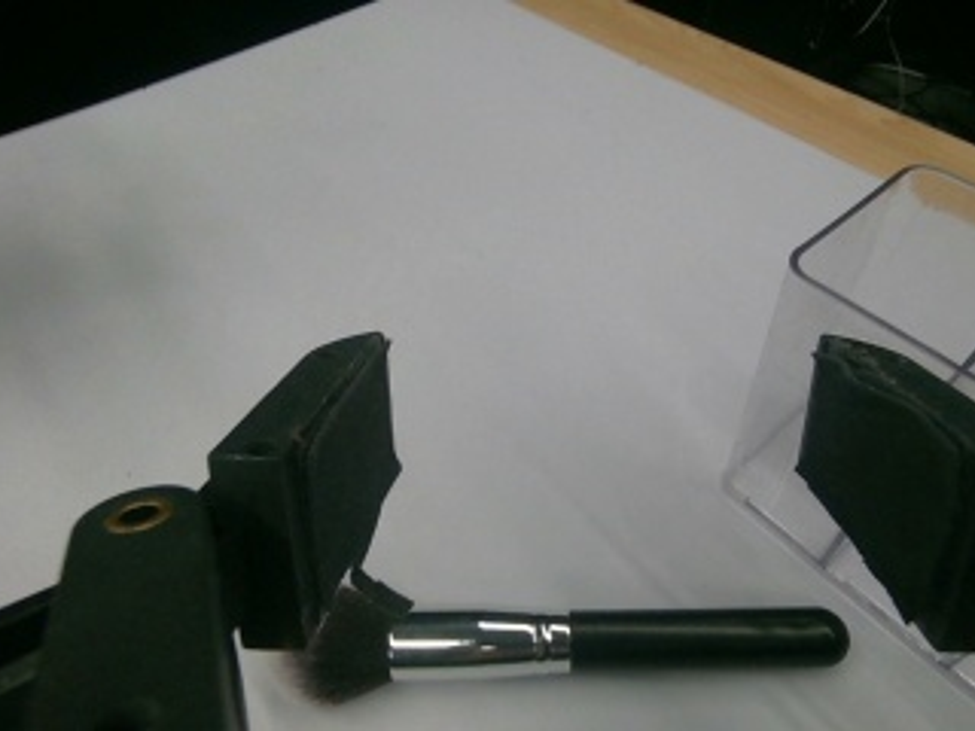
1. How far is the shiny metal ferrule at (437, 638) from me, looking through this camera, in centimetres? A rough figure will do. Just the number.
18
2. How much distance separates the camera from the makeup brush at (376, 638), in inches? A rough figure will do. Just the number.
7
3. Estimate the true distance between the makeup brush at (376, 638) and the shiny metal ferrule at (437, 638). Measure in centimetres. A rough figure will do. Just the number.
2
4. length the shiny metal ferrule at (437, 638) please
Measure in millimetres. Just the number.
49
